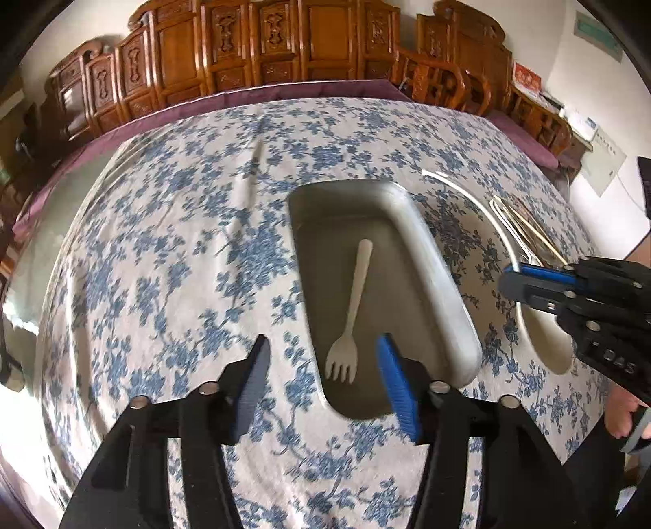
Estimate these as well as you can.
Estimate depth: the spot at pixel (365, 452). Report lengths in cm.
16.3
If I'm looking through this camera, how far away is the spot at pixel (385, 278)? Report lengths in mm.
245
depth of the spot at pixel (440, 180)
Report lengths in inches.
13.3
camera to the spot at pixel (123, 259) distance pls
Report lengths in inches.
9.6
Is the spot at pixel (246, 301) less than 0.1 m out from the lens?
no
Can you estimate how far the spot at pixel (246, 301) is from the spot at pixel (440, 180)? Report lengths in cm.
32.7
